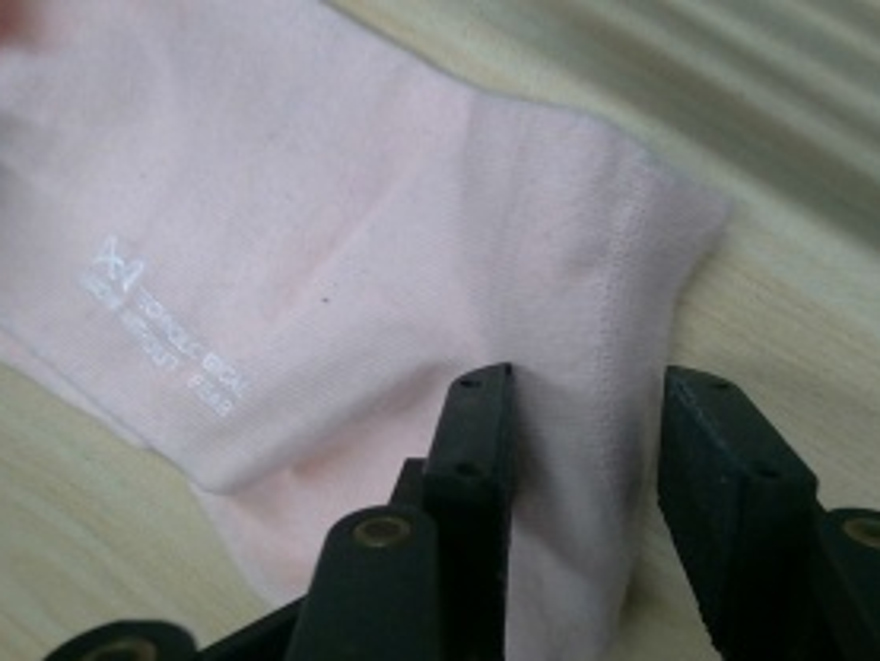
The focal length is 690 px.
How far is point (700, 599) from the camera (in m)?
0.083
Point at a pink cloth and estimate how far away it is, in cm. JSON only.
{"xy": [243, 227], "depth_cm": 13.0}
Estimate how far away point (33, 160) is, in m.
0.136
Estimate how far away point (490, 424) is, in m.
0.083
